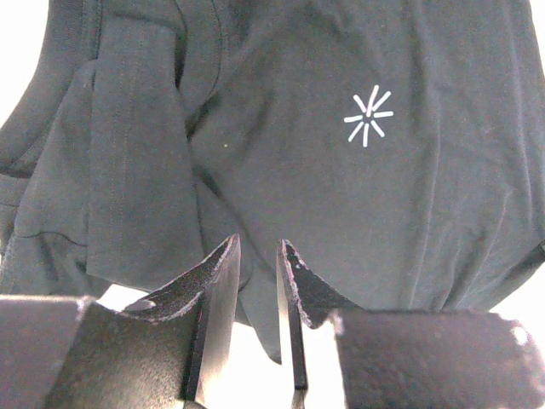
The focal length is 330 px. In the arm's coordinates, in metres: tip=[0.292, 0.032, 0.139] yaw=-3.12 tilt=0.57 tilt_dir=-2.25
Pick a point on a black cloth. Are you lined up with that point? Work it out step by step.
Black cloth: at (368, 132)
Going straight down, the gripper lands at: (201, 159)
Error right in the image ≈ 0.151 m
Error up in the image ≈ 0.010 m
Image right, in the arm's axes = (cos(yaw), sin(yaw)) = (cos(-3.12), sin(-3.12)) = (-1.000, -0.022)
Image up, in the arm's axes = (-sin(yaw), cos(yaw)) = (0.022, -1.000)
Move = error right × image right + error up × image up = 0.151 × (-1.000, -0.022) + 0.010 × (0.022, -1.000) = (-0.151, -0.013) m
Target = tip + move = (0.292, 0.032) + (-0.151, -0.013) = (0.141, 0.019) m
Distance to move = √((-0.151)² + (-0.013)²) = 0.152 m
Lined up (within 0.02 m)? 0.152 ≥ 0.02, so no
